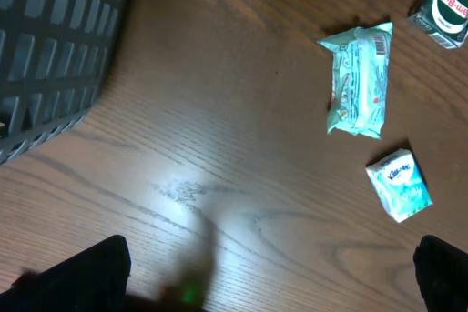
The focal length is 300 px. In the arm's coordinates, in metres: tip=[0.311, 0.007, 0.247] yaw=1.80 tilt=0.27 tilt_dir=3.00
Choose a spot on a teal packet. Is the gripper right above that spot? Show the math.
Teal packet: at (360, 46)
Where the gripper would land: (247, 133)
Offset right in the picture ≈ 0.113 m
Offset up in the picture ≈ 0.095 m
Picture right, in the arm's axes = (cos(yaw), sin(yaw)) = (cos(1.80), sin(1.80)) = (-0.227, 0.974)
Picture up, in the arm's axes = (-sin(yaw), cos(yaw)) = (-0.974, -0.227)
Move = offset right × picture right + offset up × picture up = 0.113 × (-0.227, 0.974) + 0.095 × (-0.974, -0.227) = (-0.118, 0.088) m
Goal = tip + move = (0.311, 0.007) + (-0.118, 0.088) = (0.193, 0.095) m
Length of the move = √((-0.118)² + 0.088²) = 0.147 m
Lined up (within 0.02 m)? 0.147 ≥ 0.02, so no
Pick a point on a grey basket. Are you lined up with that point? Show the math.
Grey basket: at (47, 25)
Where the gripper would land: (247, 133)
Offset right in the picture ≈ -0.118 m
Offset up in the picture ≈ 0.087 m
Picture right, in the arm's axes = (cos(yaw), sin(yaw)) = (cos(1.80), sin(1.80)) = (-0.227, 0.974)
Picture up, in the arm's axes = (-sin(yaw), cos(yaw)) = (-0.974, -0.227)
Move = offset right × picture right + offset up × picture up = -0.118 × (-0.227, 0.974) + 0.087 × (-0.974, -0.227) = (-0.058, -0.135) m
Goal = tip + move = (0.311, 0.007) + (-0.058, -0.135) = (0.253, -0.128) m
Length of the move = √((-0.058)² + (-0.135)²) = 0.147 m
Lined up (within 0.02 m)? 0.147 ≥ 0.02, so no
